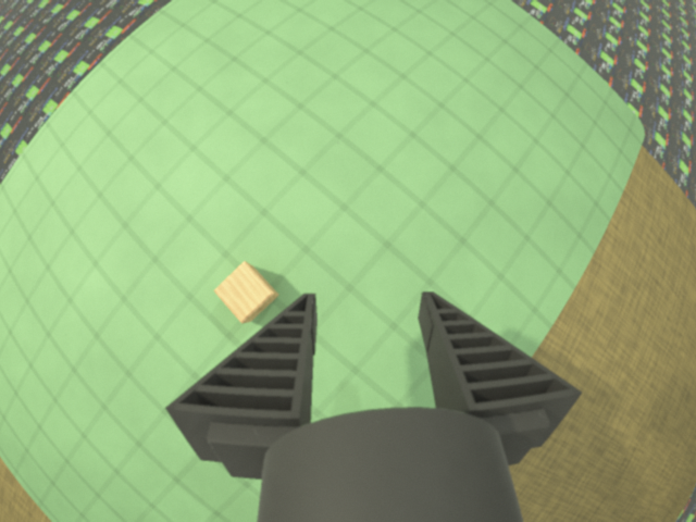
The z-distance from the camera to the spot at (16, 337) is 6.9 inches.
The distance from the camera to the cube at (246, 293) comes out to 6.6 inches.
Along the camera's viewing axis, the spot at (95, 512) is 6.4 inches out.
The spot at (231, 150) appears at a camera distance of 7.9 inches.
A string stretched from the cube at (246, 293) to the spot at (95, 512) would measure 8.1 inches.
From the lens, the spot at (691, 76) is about 42.7 inches away.
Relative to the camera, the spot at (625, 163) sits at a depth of 8.7 inches.
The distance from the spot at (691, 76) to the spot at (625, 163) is 79.8 inches.
